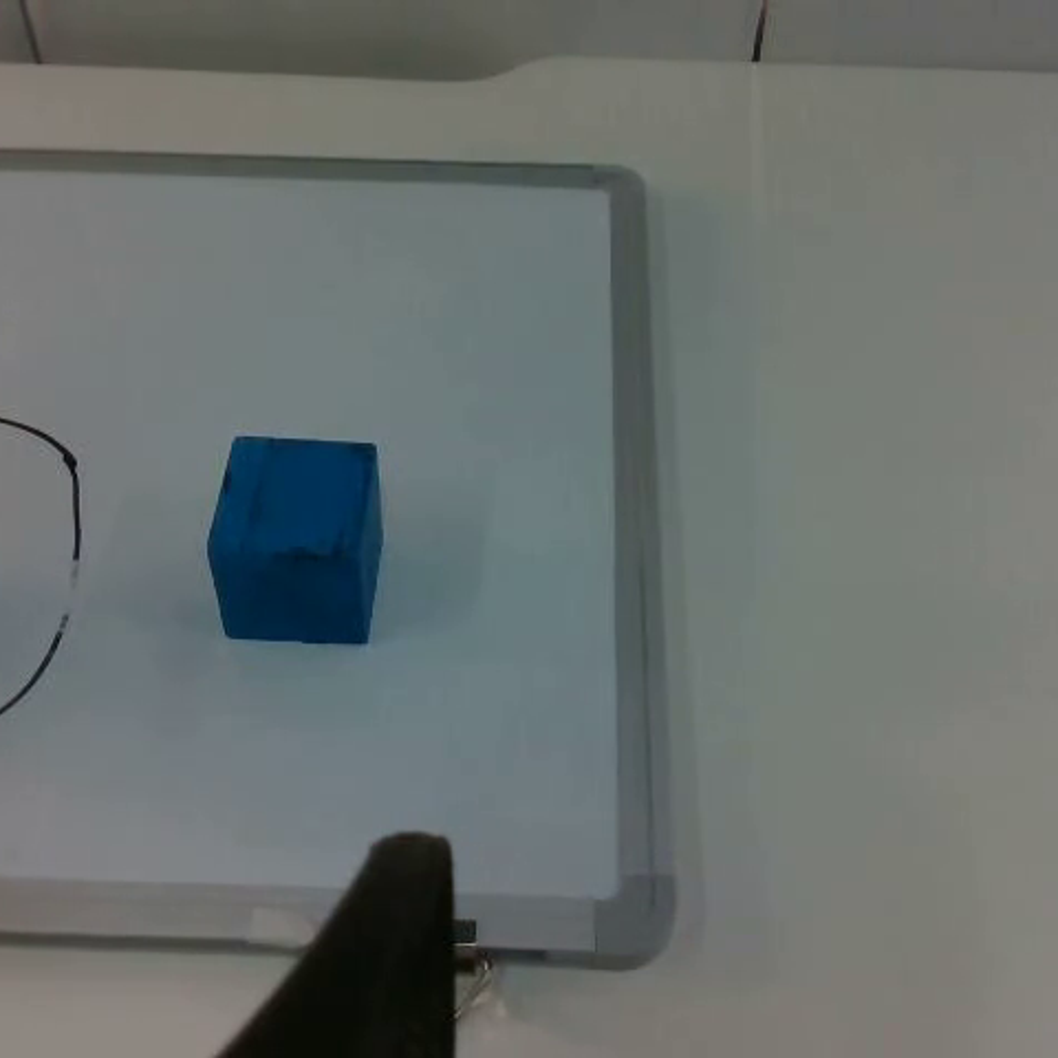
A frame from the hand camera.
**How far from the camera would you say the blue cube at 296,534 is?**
16.8 in, roughly.

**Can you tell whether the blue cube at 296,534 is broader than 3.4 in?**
Nope.

